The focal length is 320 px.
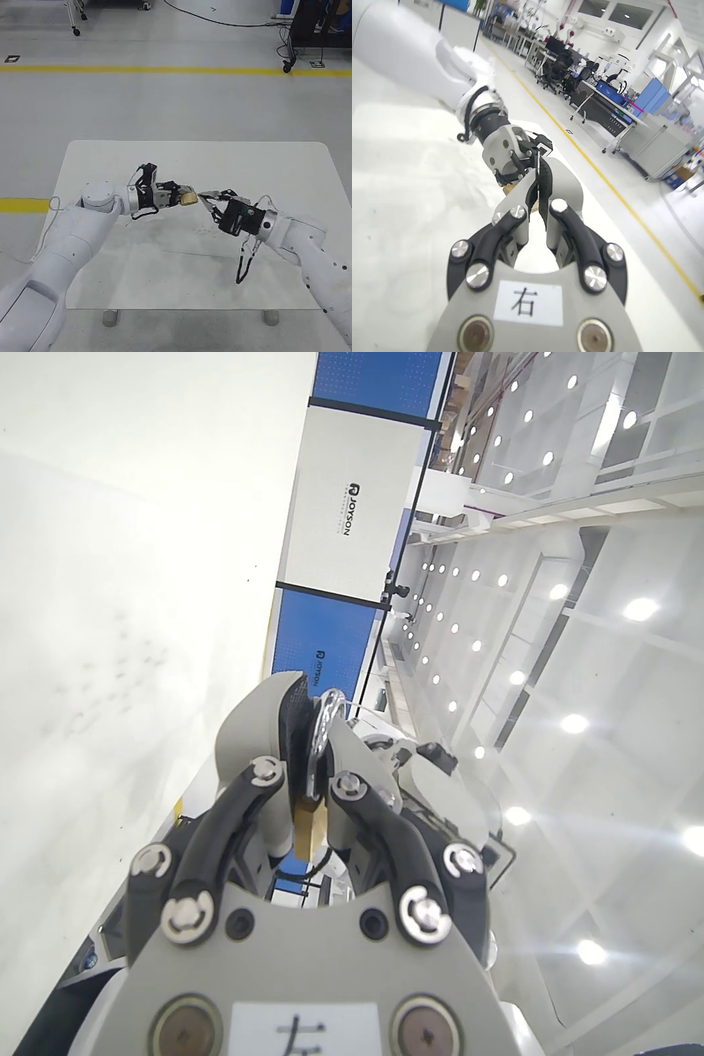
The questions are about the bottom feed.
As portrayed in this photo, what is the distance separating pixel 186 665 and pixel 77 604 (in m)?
0.16

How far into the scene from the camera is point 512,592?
865.2 cm

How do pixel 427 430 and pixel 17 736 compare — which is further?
pixel 427 430

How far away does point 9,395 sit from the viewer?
8.5 centimetres

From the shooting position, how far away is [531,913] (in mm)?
7318

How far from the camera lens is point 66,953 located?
0.21 m

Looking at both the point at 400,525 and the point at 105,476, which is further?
the point at 400,525

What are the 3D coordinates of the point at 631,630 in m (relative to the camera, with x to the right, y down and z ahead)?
(5.428, -1.427, 6.466)

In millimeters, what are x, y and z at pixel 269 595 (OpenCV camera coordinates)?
(-159, -210, 602)

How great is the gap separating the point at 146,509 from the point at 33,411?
0.09 meters

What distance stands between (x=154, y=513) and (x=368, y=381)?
3311mm

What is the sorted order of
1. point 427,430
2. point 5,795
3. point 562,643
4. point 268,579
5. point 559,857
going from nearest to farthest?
1. point 5,795
2. point 268,579
3. point 427,430
4. point 559,857
5. point 562,643

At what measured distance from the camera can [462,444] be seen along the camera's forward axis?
375.55 inches

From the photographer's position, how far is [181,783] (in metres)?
0.39

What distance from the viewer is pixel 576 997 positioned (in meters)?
6.28

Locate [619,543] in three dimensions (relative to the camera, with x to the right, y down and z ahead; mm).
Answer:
(5514, -3301, 6765)

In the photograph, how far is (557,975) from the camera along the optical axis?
6.68m

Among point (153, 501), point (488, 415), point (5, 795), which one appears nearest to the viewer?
point (5, 795)

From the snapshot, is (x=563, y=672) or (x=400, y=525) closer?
(x=400, y=525)

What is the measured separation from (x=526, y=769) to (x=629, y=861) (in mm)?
2572

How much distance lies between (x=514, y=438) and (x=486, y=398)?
1811 mm

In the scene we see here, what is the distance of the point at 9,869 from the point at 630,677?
8.38m

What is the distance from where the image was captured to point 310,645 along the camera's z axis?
347.3 centimetres
